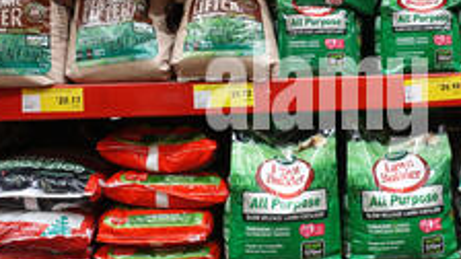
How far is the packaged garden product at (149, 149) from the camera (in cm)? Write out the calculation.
Endpoints: (96, 147), (217, 149)
Actual size ≈ 35.1 cm
Size in pixels = sqrt((217 - 96)^2 + (149 - 147)^2) = 121 px
Focal length ≈ 650 px
Distance from the camera = focal length * actual size / size in pixels = 650 * 35.1 / 121 = 188.6 cm
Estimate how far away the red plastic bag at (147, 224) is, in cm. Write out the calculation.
Endpoints: (97, 225), (214, 228)
Actual size ≈ 32.7 cm
Size in pixels = sqrt((214 - 97)^2 + (228 - 225)^2) = 117 px
Distance from the camera = focal length * actual size / size in pixels = 650 * 32.7 / 117 = 181.7 cm
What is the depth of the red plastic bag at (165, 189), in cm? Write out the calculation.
Endpoints: (101, 187), (228, 191)
Actual size ≈ 35.9 cm
Size in pixels = sqrt((228 - 101)^2 + (191 - 187)^2) = 127 px
Distance from the camera = focal length * actual size / size in pixels = 650 * 35.9 / 127 = 183.7 cm
